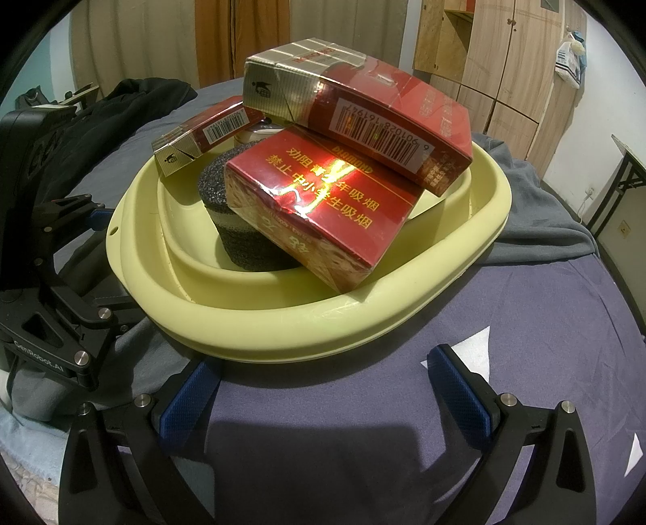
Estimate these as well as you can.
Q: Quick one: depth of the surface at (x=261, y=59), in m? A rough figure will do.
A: 0.07 m
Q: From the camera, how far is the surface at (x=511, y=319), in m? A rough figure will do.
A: 0.14 m
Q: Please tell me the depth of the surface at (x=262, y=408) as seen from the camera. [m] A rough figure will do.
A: 0.11 m
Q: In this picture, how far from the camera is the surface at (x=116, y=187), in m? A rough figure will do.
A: 0.25 m
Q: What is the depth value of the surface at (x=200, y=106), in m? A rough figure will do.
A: 0.40 m
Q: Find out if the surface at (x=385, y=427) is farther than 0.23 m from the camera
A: no
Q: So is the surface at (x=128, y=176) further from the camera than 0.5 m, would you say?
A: no
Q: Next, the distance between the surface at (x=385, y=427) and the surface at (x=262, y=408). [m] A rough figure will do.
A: 0.06 m
